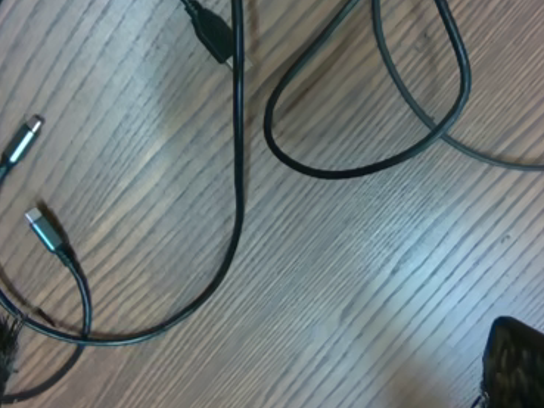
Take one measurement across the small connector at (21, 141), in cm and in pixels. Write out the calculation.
Real size ≈ 3.1 cm
Edges: (7, 161), (40, 117)
Size in pixels = √((40 - 7)² + (161 - 117)²) = 55 px
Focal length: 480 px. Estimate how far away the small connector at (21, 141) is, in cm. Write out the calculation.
Depth = focal length · real size / size in pixels = 480 · 3.1 / 55 = 27.1 cm
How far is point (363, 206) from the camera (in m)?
0.30
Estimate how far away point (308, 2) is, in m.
0.27
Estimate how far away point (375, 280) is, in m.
0.32
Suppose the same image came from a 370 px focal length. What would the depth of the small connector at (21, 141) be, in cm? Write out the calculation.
Depth = focal length · real size / size in pixels = 370 · 3.1 / 55 = 20.9 cm
